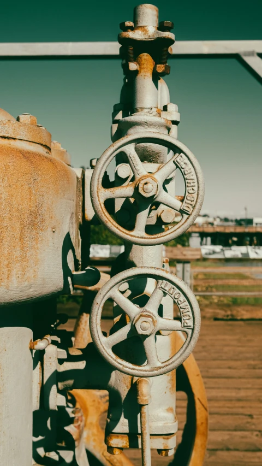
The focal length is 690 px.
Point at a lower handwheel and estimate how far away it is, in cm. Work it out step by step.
Location: (147, 320)
Edge pixels: (101, 353), (190, 290)
Span in pixels = sqrt((190 - 101)^2 + (353 - 290)^2) = 109 px
True span: about 19.8 cm
Depth = focal length * true span / span in pixels = 690 * 19.8 / 109 = 125.3 cm
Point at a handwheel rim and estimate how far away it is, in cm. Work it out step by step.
Location: (99, 186)
Edge pixels: (134, 134), (155, 243)
Span in pixels = sqrt((155 - 134)^2 + (243 - 134)^2) = 111 px
True span: about 19.8 cm
Depth = focal length * true span / span in pixels = 690 * 19.8 / 111 = 123.1 cm
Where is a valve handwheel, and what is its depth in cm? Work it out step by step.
Location: (149, 188)
Edge pixels: (91, 194), (203, 182)
Span in pixels = sqrt((203 - 91)^2 + (194 - 182)^2) = 113 px
True span: about 20.1 cm
Depth = focal length * true span / span in pixels = 690 * 20.1 / 113 = 122.7 cm
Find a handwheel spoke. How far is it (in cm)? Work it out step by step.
Location: (135, 161)
Edge pixels: (127, 145), (141, 176)
Span in pixels = sqrt((141 - 127)^2 + (176 - 145)^2) = 34 px
True span: about 6.1 cm
Depth = focal length * true span / span in pixels = 690 * 6.1 / 34 = 123.8 cm
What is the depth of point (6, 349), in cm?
126.6
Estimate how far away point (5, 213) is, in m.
1.17
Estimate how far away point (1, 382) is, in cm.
125.9
